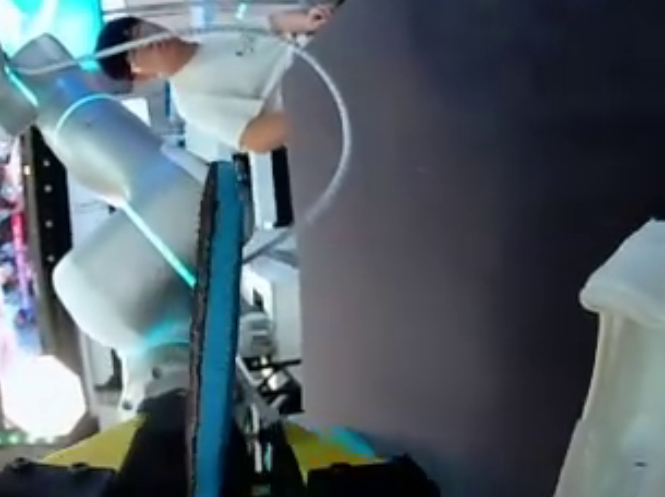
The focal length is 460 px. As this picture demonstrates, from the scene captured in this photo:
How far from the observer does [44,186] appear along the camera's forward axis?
5318 millimetres

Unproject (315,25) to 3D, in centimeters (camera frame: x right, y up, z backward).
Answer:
(-2.3, 65.2, -124.9)

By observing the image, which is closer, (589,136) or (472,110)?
(589,136)

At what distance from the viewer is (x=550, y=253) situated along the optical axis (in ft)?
1.040

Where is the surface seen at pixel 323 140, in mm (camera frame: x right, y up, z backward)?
(-11, 176, -746)

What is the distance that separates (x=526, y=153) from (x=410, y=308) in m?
0.252

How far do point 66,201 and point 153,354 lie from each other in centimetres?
622.7

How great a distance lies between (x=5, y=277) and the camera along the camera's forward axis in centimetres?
482.1

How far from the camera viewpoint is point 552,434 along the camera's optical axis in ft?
1.015

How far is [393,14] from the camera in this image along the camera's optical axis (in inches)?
18.55

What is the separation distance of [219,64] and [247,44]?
11.2 cm

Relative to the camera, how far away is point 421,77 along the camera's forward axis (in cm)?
44.9

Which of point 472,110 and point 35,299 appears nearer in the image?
point 472,110

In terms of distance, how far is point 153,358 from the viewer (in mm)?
327

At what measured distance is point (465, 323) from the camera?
428 millimetres

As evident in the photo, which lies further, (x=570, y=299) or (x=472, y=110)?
(x=472, y=110)

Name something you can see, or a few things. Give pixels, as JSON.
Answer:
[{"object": "white fabric sneaker", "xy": [663, 410]}]

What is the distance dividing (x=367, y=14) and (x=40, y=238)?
19.737 ft
